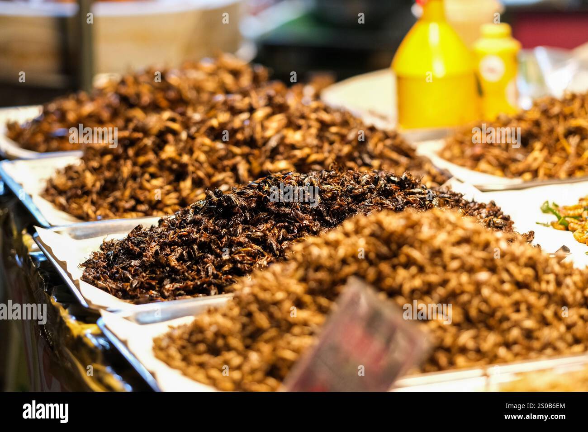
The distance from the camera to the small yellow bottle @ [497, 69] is 164.9 centimetres.
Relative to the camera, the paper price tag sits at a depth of 87.0 centimetres.
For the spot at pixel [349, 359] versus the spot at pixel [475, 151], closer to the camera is the spot at pixel [349, 359].
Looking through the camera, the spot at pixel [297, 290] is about 93.3 centimetres away.
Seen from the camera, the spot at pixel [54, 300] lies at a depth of 109.8 centimetres.
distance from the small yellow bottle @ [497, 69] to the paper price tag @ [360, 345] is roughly 88.5 centimetres
